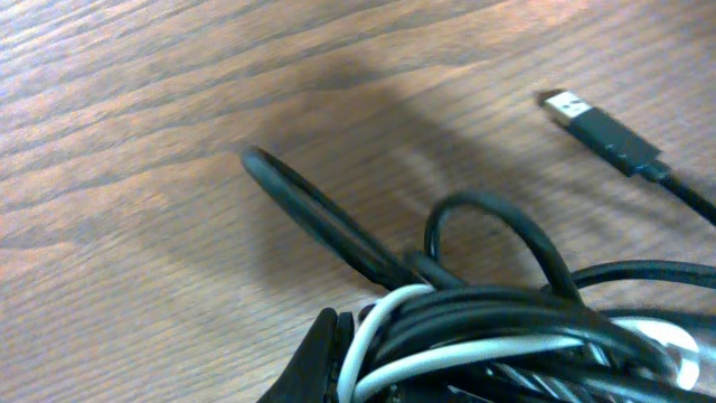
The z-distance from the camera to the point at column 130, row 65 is 156 mm.
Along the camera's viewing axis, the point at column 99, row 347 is 152 mm out.
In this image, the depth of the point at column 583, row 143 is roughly 142 mm.
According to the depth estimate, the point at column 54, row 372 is 153 mm from the camera.
